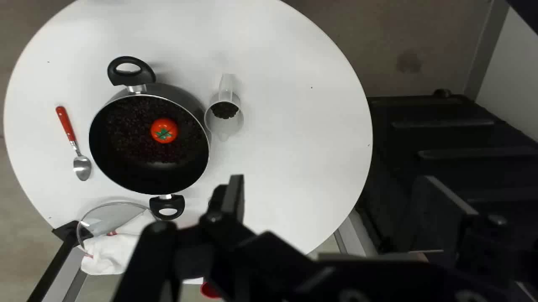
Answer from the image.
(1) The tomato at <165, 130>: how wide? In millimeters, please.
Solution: Close to 61 millimeters.
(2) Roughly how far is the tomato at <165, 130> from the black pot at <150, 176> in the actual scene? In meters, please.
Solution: Roughly 0.13 meters.
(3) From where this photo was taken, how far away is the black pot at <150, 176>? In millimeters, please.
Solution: It's about 757 millimeters away.
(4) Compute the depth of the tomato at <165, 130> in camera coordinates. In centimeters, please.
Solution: The tomato at <165, 130> sits about 70 centimeters away.
